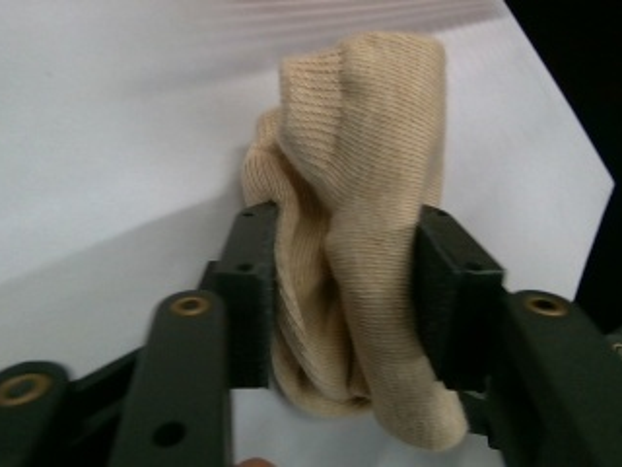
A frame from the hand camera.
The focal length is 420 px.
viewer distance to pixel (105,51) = 11cm
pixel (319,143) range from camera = 9cm
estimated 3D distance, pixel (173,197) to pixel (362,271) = 5cm
